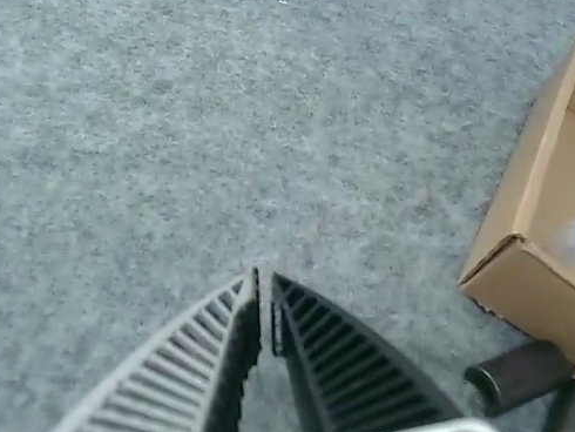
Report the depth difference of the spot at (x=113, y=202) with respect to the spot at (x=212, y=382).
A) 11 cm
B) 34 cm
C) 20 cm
A)

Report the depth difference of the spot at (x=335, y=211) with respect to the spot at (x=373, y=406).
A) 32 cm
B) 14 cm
B)

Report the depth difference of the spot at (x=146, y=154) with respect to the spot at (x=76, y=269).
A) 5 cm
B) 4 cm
B)

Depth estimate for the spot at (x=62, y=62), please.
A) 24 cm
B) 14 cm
A)

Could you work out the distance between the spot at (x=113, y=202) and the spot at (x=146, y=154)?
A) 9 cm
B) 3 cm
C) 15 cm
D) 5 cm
B)

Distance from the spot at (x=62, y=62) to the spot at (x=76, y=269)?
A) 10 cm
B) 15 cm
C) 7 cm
A)

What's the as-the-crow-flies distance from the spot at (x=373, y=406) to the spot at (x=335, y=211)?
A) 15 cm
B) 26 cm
A)

